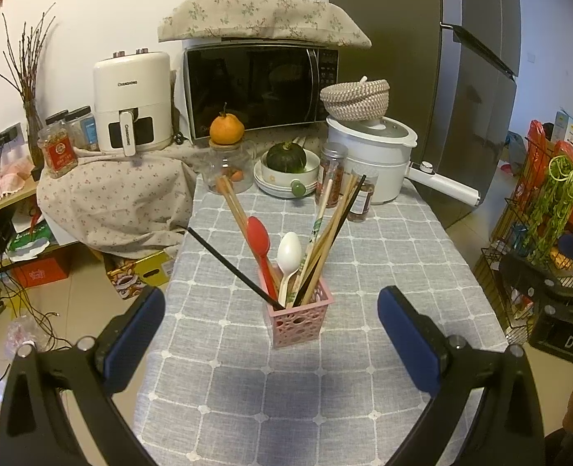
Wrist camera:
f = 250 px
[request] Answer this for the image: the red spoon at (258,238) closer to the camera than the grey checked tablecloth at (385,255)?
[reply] yep
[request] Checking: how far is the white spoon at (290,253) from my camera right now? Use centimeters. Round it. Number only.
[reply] 31
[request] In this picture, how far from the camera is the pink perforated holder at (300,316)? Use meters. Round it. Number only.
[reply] 0.29
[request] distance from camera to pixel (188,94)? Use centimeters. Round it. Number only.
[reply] 52
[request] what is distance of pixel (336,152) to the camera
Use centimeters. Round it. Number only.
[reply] 51
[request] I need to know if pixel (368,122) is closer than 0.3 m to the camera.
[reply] nope
